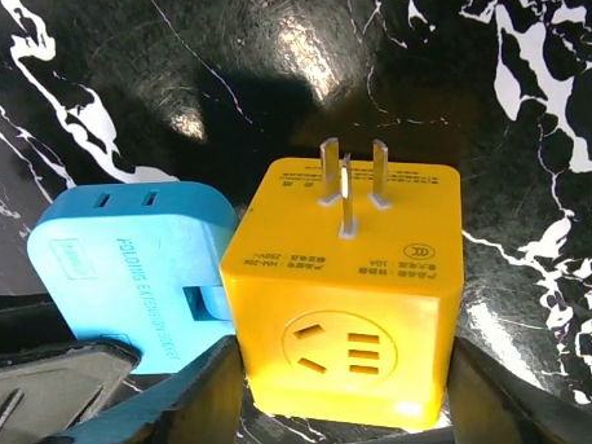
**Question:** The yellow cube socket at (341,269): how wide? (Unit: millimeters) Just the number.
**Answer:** 56

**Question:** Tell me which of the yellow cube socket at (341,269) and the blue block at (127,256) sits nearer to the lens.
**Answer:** yellow cube socket

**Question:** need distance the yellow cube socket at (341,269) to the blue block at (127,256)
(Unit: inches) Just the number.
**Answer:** 2.5

